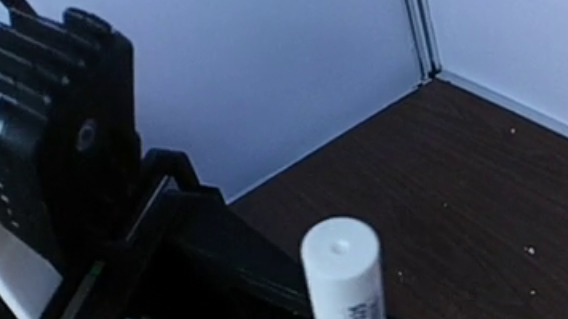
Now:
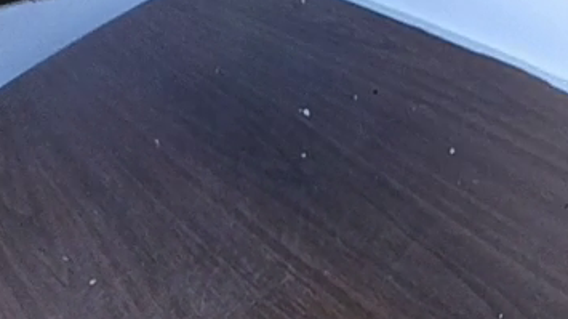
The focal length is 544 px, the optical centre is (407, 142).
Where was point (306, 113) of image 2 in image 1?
[531, 251]
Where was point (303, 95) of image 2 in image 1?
[526, 233]
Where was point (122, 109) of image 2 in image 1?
hidden
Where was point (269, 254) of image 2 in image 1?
out of view
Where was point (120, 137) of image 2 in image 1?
hidden
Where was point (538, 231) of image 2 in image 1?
out of view
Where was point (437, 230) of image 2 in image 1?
out of view
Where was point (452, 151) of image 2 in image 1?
out of view
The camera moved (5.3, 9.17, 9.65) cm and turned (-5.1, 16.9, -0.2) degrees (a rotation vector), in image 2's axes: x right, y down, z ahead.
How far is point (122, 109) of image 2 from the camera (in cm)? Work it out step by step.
Match in image 1: hidden, so can't triangulate
Depth ≈ 49.7 cm
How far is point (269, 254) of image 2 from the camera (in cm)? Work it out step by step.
Match in image 1: out of view, so can't triangulate
Depth ≈ 37.5 cm
